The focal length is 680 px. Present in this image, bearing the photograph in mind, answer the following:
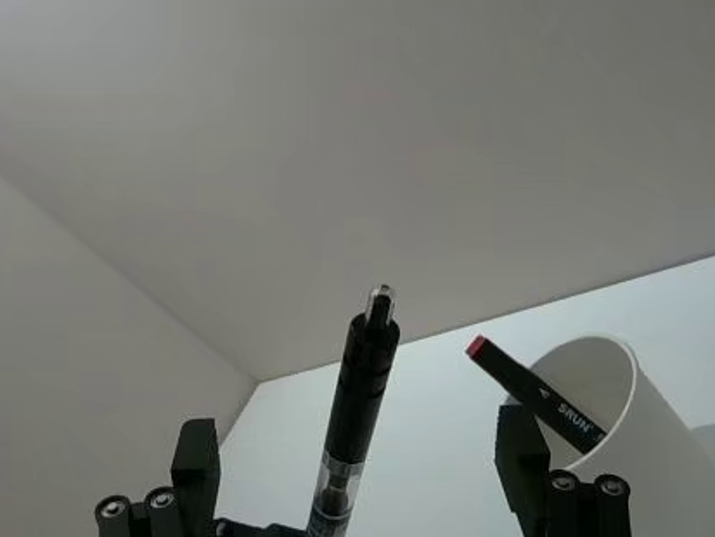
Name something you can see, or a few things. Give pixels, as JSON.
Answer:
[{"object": "black marker", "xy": [535, 397]}]

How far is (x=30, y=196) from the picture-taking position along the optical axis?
38.41 inches

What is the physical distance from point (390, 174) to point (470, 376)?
21.2 centimetres

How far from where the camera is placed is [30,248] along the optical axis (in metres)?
0.932

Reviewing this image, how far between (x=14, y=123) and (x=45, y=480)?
460 millimetres

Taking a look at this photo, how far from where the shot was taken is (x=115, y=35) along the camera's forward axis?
24.66 inches

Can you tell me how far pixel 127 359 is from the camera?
974 millimetres

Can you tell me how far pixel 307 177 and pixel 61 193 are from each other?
0.446m

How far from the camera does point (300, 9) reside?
1.707 feet

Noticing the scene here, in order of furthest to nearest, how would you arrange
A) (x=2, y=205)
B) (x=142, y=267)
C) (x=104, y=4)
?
(x=142, y=267)
(x=2, y=205)
(x=104, y=4)

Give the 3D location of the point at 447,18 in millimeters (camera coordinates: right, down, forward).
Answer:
(63, -176, 471)

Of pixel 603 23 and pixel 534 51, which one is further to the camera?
pixel 534 51

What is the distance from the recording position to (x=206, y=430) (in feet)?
0.535

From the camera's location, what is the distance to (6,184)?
93.0cm

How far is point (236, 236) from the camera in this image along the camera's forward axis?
0.800 m

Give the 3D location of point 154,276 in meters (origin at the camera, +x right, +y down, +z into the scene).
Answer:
(-0.300, 0.011, 1.006)

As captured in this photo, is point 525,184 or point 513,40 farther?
point 525,184

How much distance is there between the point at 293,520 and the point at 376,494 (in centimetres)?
13.1
